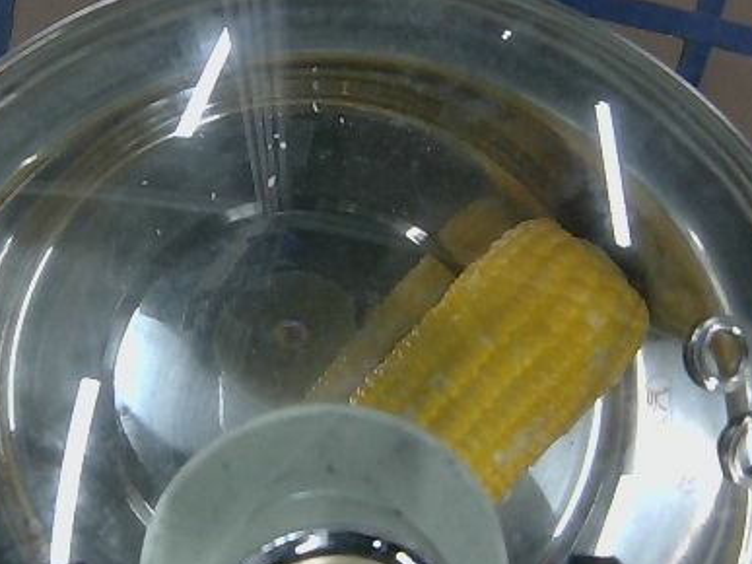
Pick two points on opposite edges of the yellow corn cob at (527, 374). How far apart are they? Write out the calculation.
Real size ≈ 4.8 cm
Endpoints: (443, 297), (576, 420)
Apparent size = √((576 − 443)² + (420 − 297)²) = 181 px
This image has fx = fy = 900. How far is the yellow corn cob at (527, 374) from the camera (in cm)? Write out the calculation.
Distance from the camera = focal length × real size / apparent size = 900 × 4.8 / 181 = 23.9 cm
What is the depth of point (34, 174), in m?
0.207
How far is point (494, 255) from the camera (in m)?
0.255
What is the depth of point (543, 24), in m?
0.191
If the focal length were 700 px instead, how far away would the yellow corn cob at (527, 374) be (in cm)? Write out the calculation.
Distance from the camera = focal length × real size / apparent size = 700 × 4.8 / 181 = 18.6 cm
